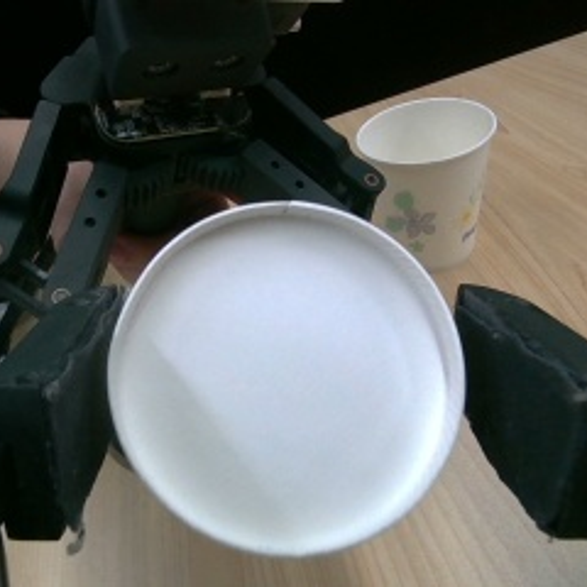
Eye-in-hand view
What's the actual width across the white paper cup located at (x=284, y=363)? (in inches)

2.2 in

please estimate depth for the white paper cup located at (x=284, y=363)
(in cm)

8.6 cm

